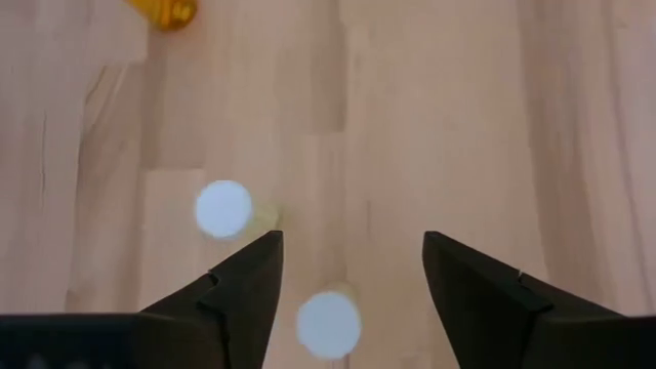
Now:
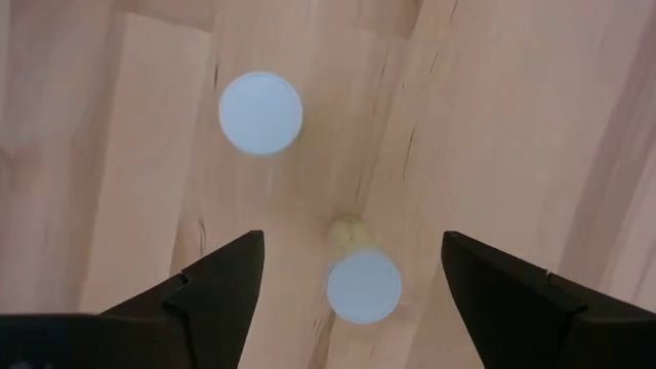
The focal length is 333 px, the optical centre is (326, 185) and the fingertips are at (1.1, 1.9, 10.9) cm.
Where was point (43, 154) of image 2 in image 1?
[97, 283]
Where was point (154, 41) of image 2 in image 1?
[165, 185]
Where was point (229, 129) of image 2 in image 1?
[203, 224]
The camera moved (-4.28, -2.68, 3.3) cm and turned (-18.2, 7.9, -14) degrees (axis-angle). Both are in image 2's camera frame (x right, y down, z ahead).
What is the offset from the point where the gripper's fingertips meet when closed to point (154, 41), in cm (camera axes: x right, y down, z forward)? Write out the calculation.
In image 1: (165, 185)
Lens distortion: small
Without the rotation = (165, 185) rotated by (18.2, -7.9, 14) degrees = (108, 18)
Shift in x = 108 - 154 = -46 px
Pixels from centre = 108 - 326 = -218 px
Depth = (focal length * move right - pixels from centre * move ahead) / shift = (333 * (-4.28) - (-218) * 3.3) / (-46) = (-1425.24 - (-719.4)) / (-46) = -705.84 / (-46) = 15.3 cm
Right of the camera = (x - centre x) * depth / focal length = (154 - 326) * 15.3 / 333 = -7.9 cm
Down from the camera = (y - centre y) * depth / focal length = (41 - 185) * 15.3 / 333 = -6.6 cm
From the fingertips = (right, down, depth) - fingertips = (-7.9, -6.6, 15.3) - (1.1, 1.9, 10.9) = (-9.0, -8.5, 4.4) cm
Is that point where the fingertips would close? no
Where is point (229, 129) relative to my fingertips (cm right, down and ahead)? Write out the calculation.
In image 1: (203, 224)
Lens distortion: small
Without the rotation = (203, 224) rotated by (18.2, -7.9, 14) degrees = (150, 77)
Shift in x = 150 - 229 = -79 px
Pixels from centre = 150 - 326 = -176 px
Depth = (focal length * move right - pixels from centre * move ahead) / shift = (333 * (-4.28) - (-176) * 3.3) / (-79) = (-1425.24 - (-580.8)) / (-79) = -844.44 / (-79) = 10.7 cm
Right of the camera = (x - centre x) * depth / focal length = (229 - 326) * 10.7 / 333 = -3.1 cm
Down from the camera = (y - centre y) * depth / focal length = (129 - 185) * 10.7 / 333 = -1.8 cm
From the fingertips = (right, down, depth) - fingertips = (-3.1, -1.8, 10.7) - (1.1, 1.9, 10.9) = (-4.2, -3.7, -0.2) cm
Is that point where the fingertips would close? no
